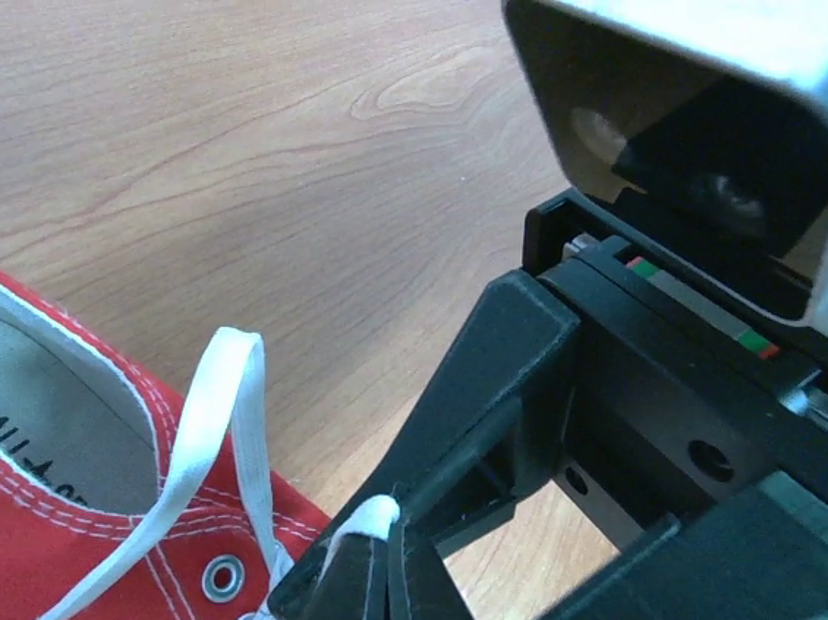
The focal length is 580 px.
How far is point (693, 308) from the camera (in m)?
0.102
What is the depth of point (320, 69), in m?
0.323
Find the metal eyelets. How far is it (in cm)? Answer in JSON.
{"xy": [226, 576], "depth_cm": 12.8}
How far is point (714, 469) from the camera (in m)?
0.096
